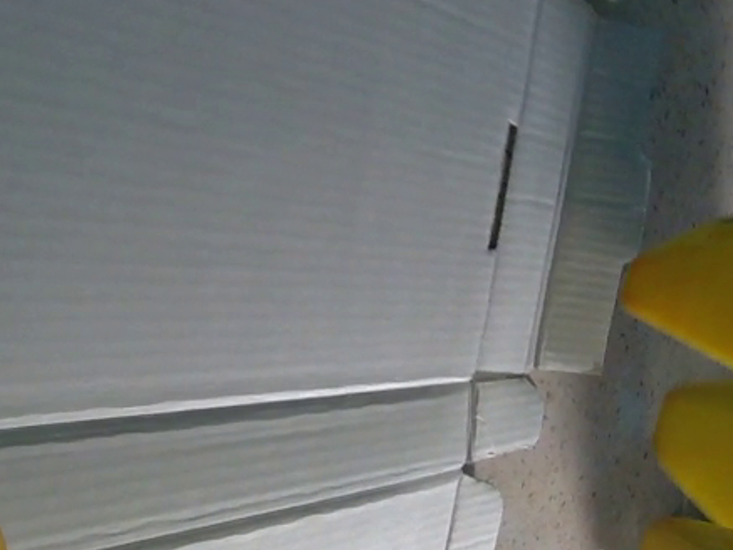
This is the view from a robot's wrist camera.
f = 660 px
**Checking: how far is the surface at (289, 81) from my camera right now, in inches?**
about 6.3in

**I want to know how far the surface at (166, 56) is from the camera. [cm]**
about 13.7cm

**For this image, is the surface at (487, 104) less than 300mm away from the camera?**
yes

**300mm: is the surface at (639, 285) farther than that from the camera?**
no

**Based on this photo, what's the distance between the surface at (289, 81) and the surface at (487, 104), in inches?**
about 2.9in

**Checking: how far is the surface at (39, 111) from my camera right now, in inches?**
about 4.8in

